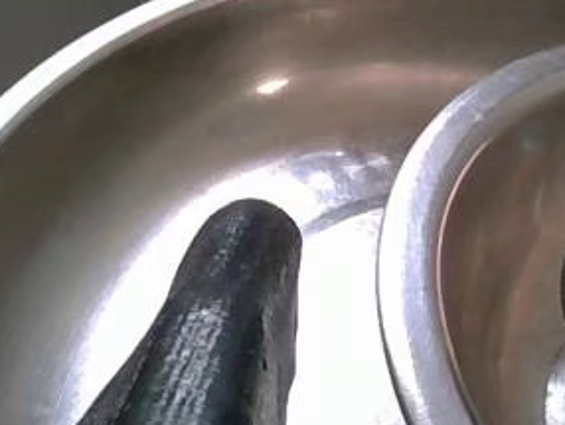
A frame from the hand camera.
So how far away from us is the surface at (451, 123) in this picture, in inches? It's about 4.8 inches away.
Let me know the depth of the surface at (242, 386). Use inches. Roughly 2.6 inches.
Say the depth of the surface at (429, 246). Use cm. Roughly 10.7 centimetres.
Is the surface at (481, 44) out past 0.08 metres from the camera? yes
